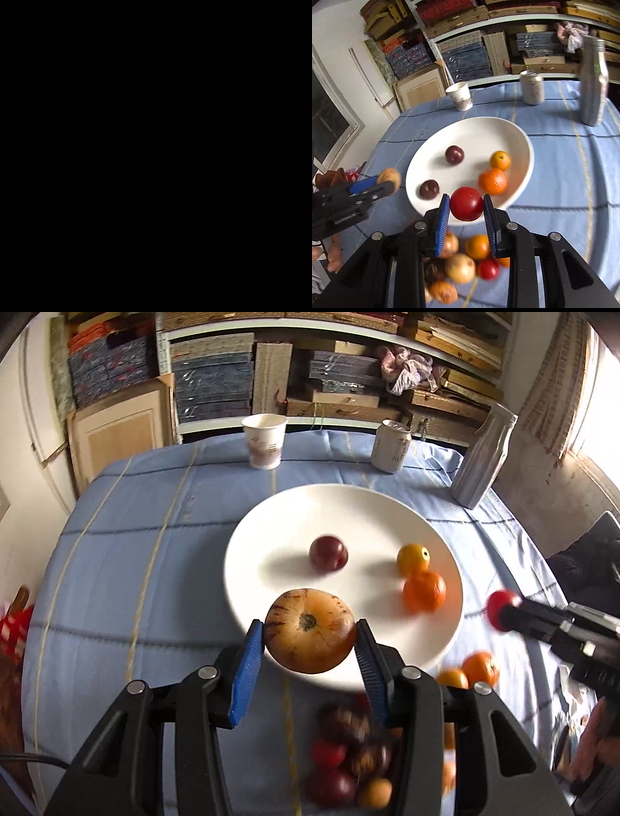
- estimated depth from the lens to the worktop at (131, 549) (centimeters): 27
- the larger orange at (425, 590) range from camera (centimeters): 22
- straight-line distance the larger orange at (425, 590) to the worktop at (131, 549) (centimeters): 35
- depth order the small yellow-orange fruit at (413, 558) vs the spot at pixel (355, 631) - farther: small yellow-orange fruit at (413, 558)
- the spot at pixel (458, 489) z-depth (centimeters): 39
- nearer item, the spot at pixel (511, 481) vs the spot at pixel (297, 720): spot at pixel (297, 720)
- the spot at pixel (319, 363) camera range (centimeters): 88
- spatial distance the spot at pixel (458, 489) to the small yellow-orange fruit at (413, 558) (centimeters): 26
